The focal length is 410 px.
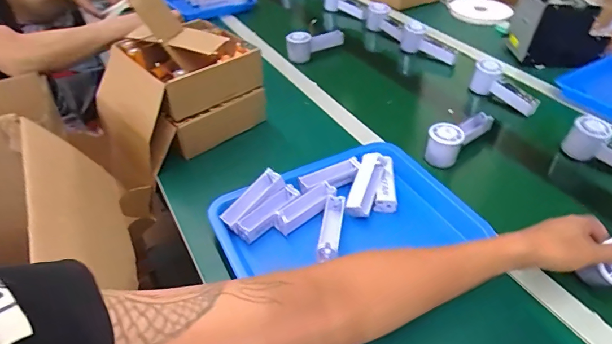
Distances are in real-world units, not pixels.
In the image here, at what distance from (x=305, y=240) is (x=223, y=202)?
13.7cm

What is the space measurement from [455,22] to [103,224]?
1.183 metres

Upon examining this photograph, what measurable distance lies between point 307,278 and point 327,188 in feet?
0.918

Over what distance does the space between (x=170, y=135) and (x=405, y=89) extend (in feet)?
2.465

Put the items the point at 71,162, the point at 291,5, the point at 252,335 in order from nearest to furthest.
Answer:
1. the point at 252,335
2. the point at 71,162
3. the point at 291,5

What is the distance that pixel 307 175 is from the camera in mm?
635

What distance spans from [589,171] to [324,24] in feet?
2.840

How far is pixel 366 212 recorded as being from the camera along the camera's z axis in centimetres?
59.1

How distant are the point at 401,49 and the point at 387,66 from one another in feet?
0.212

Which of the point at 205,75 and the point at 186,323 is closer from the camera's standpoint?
the point at 186,323

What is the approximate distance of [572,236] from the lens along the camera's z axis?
1.495ft

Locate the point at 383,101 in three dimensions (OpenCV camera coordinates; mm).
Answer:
(233, -213, 1215)

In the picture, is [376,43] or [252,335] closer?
[252,335]

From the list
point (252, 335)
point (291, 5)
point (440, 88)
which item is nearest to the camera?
point (252, 335)

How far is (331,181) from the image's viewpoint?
2.083 ft

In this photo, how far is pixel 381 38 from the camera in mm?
1253

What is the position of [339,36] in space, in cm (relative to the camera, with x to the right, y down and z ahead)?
(8.7, -35.7, 106.8)

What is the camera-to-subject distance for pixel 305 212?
0.587 m

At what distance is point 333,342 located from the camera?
1.132ft

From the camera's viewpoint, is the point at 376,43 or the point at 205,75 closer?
the point at 205,75

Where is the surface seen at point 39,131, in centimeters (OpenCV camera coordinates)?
(-38.5, -5.8, 58.5)

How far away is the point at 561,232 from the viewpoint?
1.503ft

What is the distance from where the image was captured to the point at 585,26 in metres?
0.954
